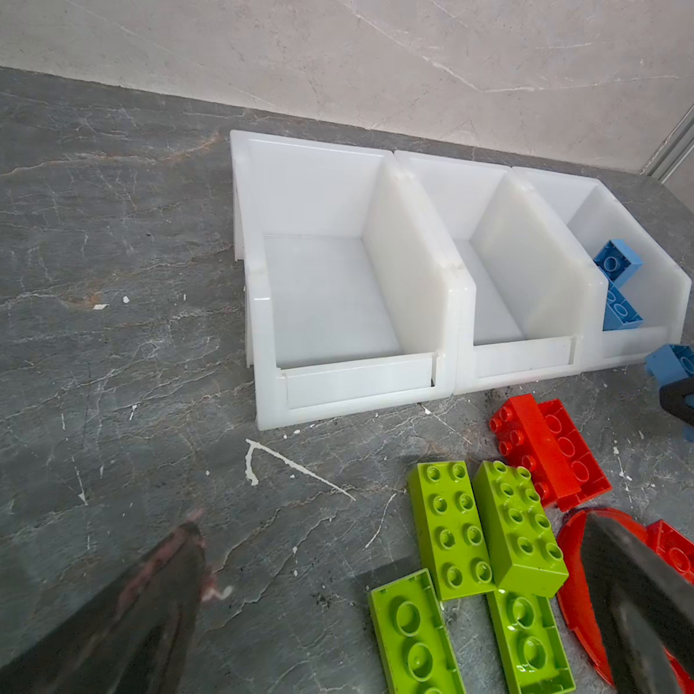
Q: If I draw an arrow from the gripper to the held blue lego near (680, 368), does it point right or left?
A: right
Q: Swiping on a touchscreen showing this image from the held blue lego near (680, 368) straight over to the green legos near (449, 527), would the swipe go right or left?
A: left
